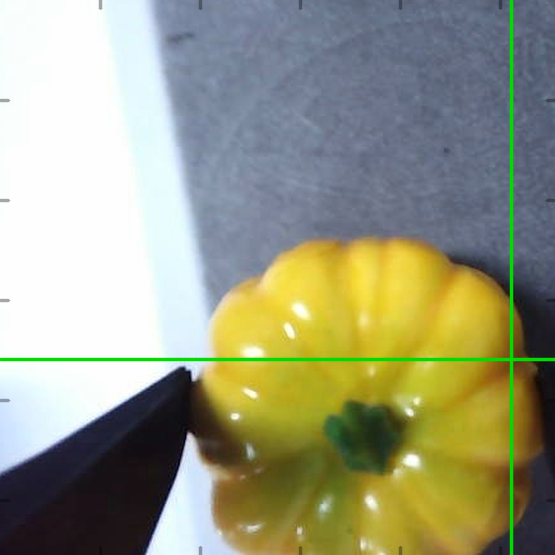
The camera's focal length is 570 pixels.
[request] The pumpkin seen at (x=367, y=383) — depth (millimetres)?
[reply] Around 104 mm.
